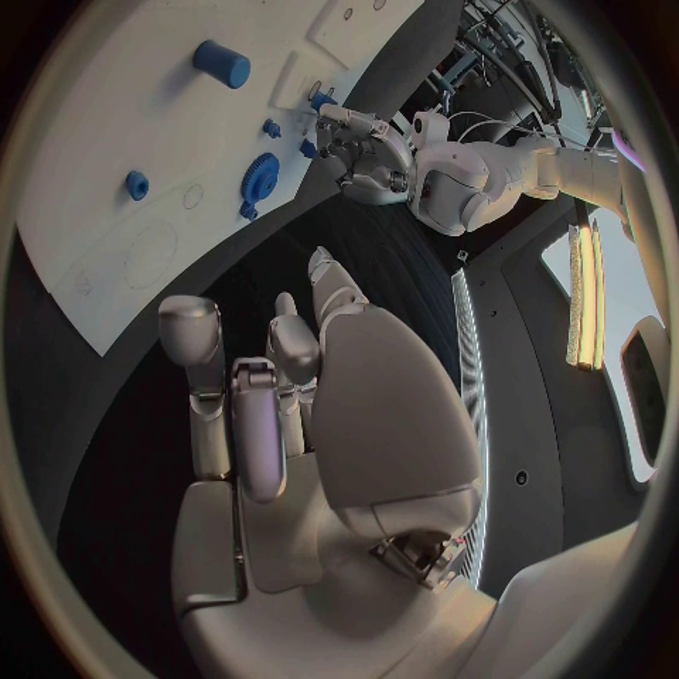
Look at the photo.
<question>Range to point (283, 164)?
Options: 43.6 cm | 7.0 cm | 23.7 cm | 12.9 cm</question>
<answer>23.7 cm</answer>
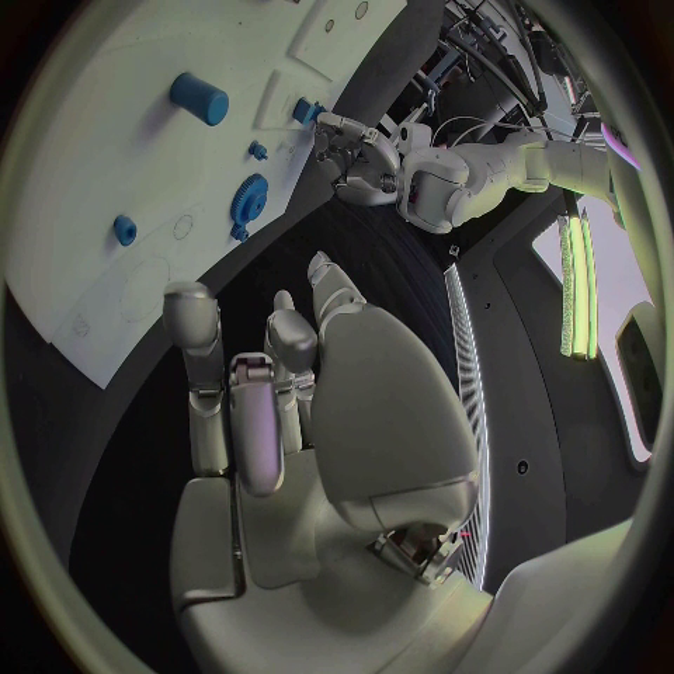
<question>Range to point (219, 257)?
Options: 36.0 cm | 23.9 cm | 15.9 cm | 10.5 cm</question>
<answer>23.9 cm</answer>
